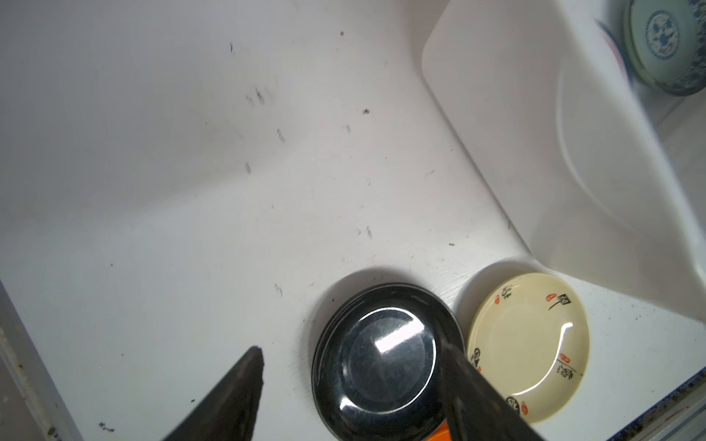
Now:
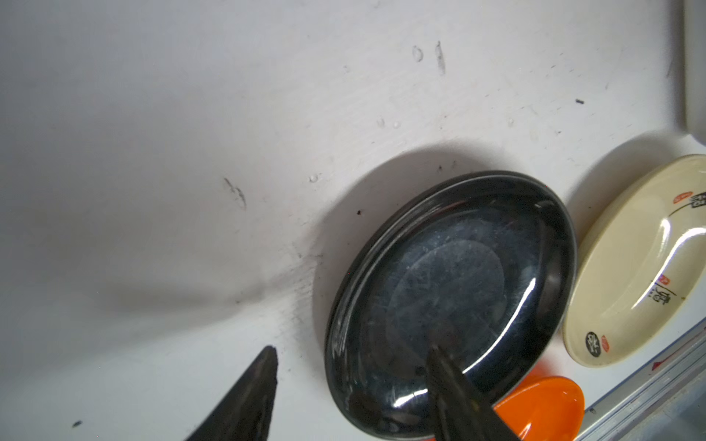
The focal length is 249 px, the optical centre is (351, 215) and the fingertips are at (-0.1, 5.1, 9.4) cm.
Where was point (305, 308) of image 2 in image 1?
[305, 350]
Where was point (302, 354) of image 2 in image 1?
[301, 379]
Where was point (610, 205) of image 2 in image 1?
[487, 297]
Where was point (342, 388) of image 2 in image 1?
[323, 402]
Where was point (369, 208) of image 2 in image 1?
[337, 298]
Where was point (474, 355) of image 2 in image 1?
[410, 398]
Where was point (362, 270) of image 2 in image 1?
[332, 324]
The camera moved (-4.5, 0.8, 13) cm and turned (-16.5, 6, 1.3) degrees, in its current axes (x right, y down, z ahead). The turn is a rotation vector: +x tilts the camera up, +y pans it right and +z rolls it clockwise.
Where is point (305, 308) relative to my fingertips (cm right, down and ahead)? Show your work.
In image 1: (305, 350)
Lens distortion: small, but non-square pixels can throw off triangulation
Depth by eye ~ 12.0 cm
Right of the camera ~ -2.2 cm
Down from the camera ~ 4.2 cm
From the fingertips = (right, down, depth) - fingertips = (-2.2, 4.2, 12.0) - (-0.1, 5.1, 9.4) = (-2.1, -0.9, 2.6) cm
Between the fingers? no
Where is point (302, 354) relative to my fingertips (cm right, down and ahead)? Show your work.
In image 1: (301, 379)
Lens distortion: small, but non-square pixels can throw off triangulation
Depth by eye ~ 12.8 cm
Right of the camera ~ -2.5 cm
Down from the camera ~ 6.7 cm
From the fingertips = (right, down, depth) - fingertips = (-2.5, 6.7, 12.8) - (-0.1, 5.1, 9.4) = (-2.4, 1.6, 3.4) cm
Between the fingers? no
